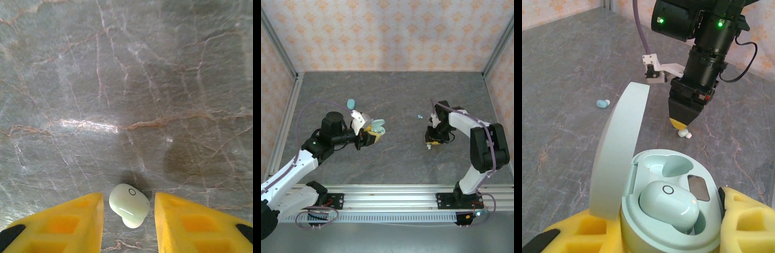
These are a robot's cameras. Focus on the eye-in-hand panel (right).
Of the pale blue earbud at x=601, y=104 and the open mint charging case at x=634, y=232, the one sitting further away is the pale blue earbud.
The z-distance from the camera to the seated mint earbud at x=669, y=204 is 7 centimeters.
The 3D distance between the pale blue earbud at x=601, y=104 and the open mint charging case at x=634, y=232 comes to 38 centimeters.
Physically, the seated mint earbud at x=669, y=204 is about 2 centimeters in length.
